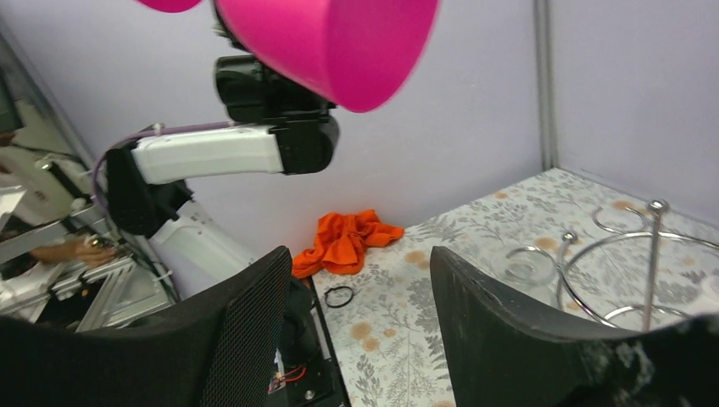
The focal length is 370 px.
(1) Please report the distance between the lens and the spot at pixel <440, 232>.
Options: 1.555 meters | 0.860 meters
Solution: 0.860 meters
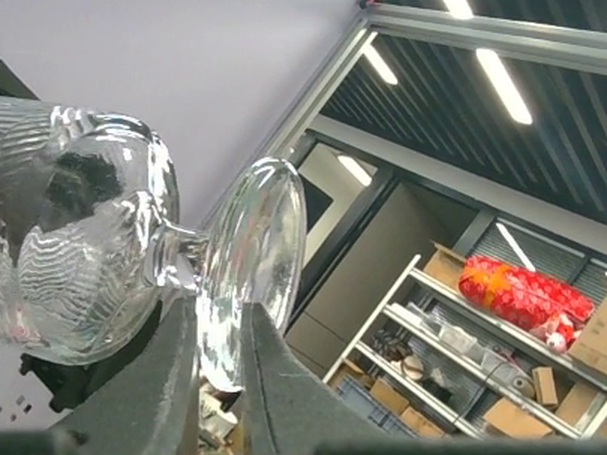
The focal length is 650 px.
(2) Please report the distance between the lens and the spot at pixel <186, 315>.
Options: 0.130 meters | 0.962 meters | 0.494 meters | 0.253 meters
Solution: 0.130 meters
